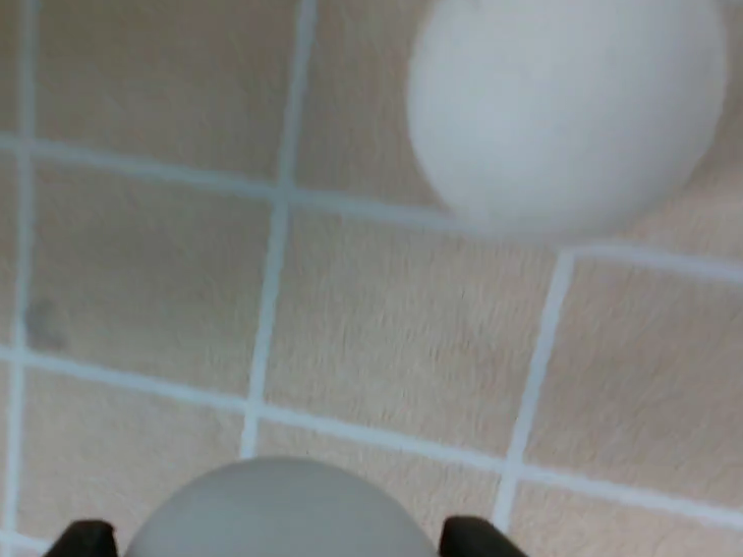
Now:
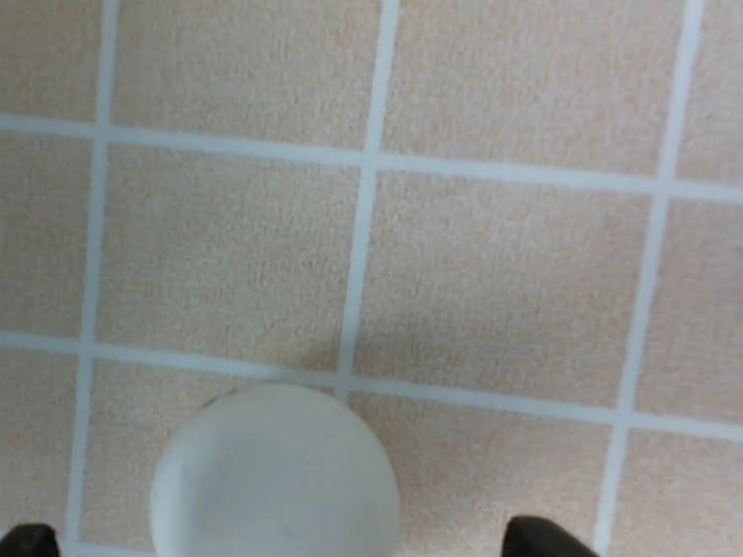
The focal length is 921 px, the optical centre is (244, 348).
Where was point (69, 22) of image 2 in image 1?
out of view
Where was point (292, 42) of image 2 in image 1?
out of view
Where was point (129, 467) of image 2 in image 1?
[359, 94]
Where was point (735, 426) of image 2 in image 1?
out of view
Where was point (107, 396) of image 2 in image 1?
[340, 4]
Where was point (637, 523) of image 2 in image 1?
out of view
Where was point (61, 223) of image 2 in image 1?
out of view
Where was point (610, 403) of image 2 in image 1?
out of view
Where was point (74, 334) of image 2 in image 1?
out of view
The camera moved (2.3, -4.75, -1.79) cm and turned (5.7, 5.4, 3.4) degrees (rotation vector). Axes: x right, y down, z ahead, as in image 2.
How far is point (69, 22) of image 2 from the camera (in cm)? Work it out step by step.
Match in image 1: out of view, so can't triangulate
Depth ≈ 15.5 cm
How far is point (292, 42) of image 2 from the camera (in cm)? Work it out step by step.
Match in image 1: out of view, so can't triangulate
Depth ≈ 15.1 cm
